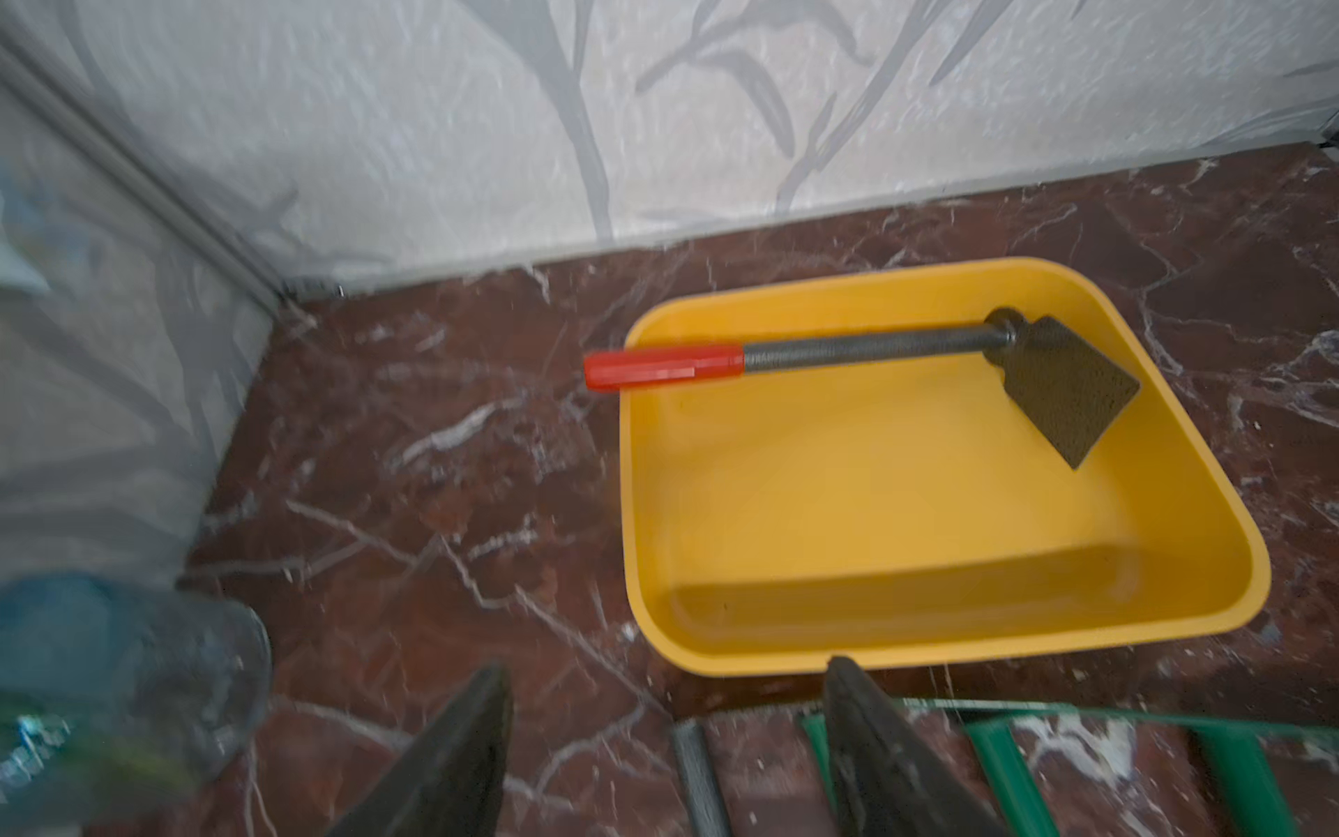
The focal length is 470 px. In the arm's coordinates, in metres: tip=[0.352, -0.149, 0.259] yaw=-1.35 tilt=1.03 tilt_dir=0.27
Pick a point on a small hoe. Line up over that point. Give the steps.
Small hoe: pixel (862, 352)
Where the gripper would land: (697, 713)
Error right in the picture ≈ 0.134 m
Error up in the picture ≈ 0.216 m
Picture right, in the arm's axes = (cos(yaw), sin(yaw)) = (cos(-1.35), sin(-1.35)) = (0.219, -0.976)
Picture up, in the arm's axes = (-sin(yaw), cos(yaw)) = (0.976, 0.219)
Move = error right × picture right + error up × picture up = 0.134 × (0.219, -0.976) + 0.216 × (0.976, 0.219) = (0.240, -0.083) m
Goal = tip + move = (0.352, -0.149) + (0.240, -0.083) = (0.592, -0.232) m
Length of the move = √(0.240² + (-0.083)²) = 0.254 m
Lined up to begin with (within 0.02 m)? 0.254 ≥ 0.02, so no
